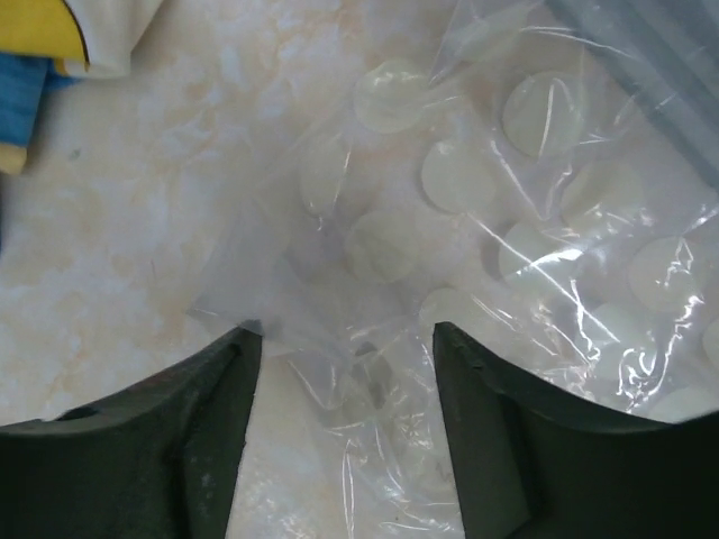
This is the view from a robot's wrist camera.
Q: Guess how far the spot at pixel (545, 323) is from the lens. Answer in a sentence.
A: The picture puts the spot at pixel (545, 323) at a depth of 177 mm.
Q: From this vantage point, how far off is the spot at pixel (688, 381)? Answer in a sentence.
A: The range from the camera to the spot at pixel (688, 381) is 176 mm.
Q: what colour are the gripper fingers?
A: Black
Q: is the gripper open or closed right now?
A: Open
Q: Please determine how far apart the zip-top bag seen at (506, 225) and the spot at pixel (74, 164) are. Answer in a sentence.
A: The real-world distance between the zip-top bag seen at (506, 225) and the spot at pixel (74, 164) is approximately 179 mm.
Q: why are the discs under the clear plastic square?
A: They aren't square, the pale discs are round.
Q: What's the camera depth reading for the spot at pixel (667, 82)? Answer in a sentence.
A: Measured from the camera, the spot at pixel (667, 82) is 165 mm away.
